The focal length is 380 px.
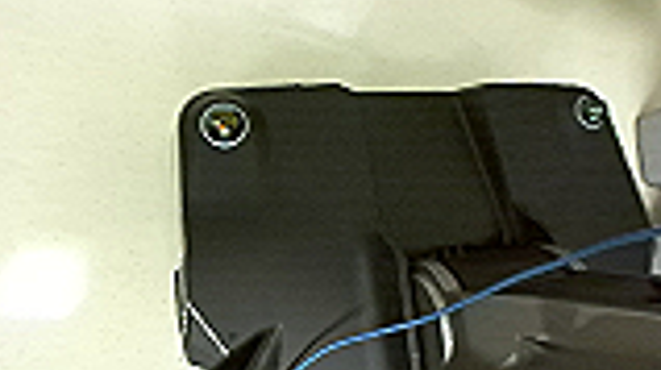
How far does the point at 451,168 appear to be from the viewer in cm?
53.3

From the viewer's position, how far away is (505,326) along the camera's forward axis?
0.312 m

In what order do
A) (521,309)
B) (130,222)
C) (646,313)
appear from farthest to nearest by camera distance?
(130,222)
(521,309)
(646,313)

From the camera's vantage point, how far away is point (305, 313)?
15.95 inches

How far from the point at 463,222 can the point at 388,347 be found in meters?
0.201

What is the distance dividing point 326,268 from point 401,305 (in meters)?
0.091

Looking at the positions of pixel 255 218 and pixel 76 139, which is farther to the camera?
pixel 76 139

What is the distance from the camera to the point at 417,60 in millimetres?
878

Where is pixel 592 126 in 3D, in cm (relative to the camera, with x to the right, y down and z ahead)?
(40.0, -8.9, 57.0)

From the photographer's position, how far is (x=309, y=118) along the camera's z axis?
475 mm

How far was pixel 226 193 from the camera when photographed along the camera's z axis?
1.422ft

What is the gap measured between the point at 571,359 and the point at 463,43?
32.82 inches

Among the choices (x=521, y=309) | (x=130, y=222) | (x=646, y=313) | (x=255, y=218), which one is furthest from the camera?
(x=130, y=222)

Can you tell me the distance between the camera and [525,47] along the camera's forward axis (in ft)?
3.170

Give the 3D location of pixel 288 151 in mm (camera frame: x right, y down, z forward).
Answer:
(-50, -40, 458)

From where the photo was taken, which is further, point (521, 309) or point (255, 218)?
point (255, 218)

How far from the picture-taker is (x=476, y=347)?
32.8cm

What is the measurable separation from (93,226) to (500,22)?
97.8 cm

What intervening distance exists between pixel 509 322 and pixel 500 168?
0.859ft

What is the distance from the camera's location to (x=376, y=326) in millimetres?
406

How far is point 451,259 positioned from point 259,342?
1.031 ft

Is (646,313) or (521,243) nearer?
(646,313)

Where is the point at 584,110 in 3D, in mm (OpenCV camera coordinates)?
(387, -115, 570)
